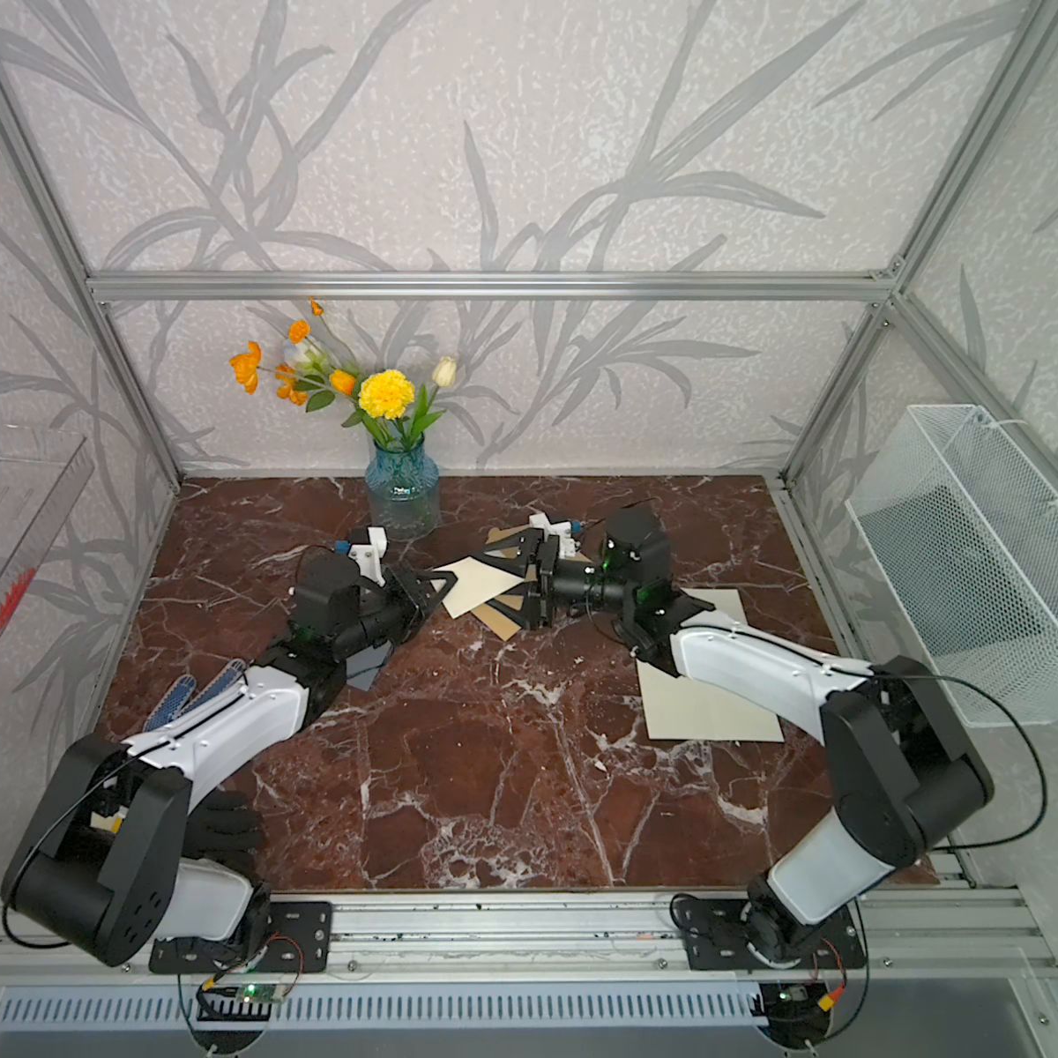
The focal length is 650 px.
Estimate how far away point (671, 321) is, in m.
1.039
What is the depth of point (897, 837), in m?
0.458
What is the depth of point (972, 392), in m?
0.812
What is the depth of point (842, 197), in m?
0.888
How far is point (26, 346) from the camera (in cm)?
86.7
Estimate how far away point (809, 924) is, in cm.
62.2
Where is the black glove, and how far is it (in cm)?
(224, 828), 82.2 cm
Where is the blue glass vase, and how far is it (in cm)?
(403, 487), 105.4 cm
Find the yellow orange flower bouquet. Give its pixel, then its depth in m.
(386, 402), 0.892 m
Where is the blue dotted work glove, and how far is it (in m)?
(182, 687), 0.950 m
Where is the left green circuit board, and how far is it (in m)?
(276, 990), 0.714 m
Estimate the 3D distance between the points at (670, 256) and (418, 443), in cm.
46.4
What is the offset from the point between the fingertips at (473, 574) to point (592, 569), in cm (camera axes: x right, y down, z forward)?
13.4, -1.0, -5.2
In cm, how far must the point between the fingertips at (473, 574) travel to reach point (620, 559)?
18.8
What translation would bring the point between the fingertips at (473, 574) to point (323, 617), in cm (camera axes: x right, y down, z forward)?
-15.4, 3.3, -14.3
